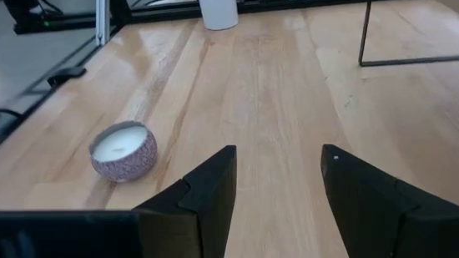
Which way should I slide the crop box to centre the white candle, left or right? Format: JSON
=> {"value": "left"}
Where, right or left, would the white candle be in a top-bottom flipped copy of the picture? Format: JSON
=> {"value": "left"}
